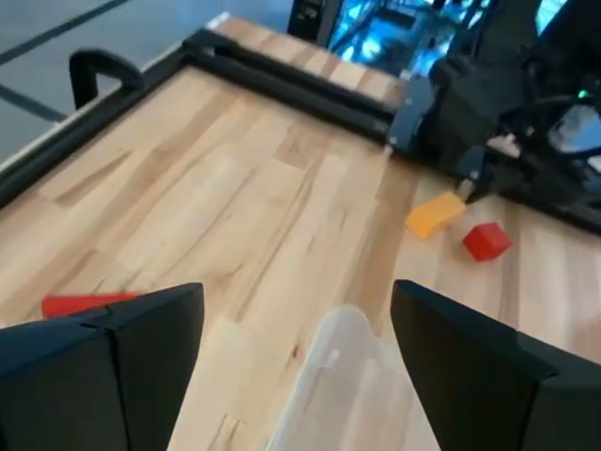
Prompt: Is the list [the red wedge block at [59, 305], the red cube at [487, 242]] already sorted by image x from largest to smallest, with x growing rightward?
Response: no

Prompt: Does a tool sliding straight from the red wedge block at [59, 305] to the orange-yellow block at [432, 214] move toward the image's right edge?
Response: yes

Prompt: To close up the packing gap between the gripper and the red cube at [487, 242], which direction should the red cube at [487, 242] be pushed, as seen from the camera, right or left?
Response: left

